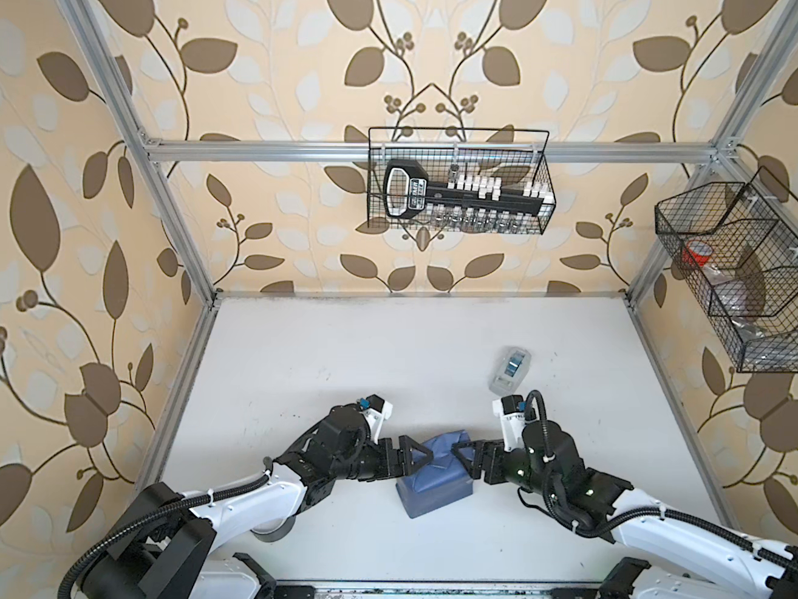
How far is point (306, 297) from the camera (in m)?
1.23
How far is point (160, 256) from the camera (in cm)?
104.1
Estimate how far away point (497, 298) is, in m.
1.22
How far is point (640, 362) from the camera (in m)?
1.09
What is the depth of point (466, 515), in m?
0.86
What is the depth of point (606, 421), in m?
0.98
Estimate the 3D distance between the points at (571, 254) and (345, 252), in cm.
58.1
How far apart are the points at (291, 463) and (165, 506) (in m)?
0.20
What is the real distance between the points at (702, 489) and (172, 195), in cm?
130.1
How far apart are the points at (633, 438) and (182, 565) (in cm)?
88.9
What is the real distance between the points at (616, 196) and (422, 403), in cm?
64.9
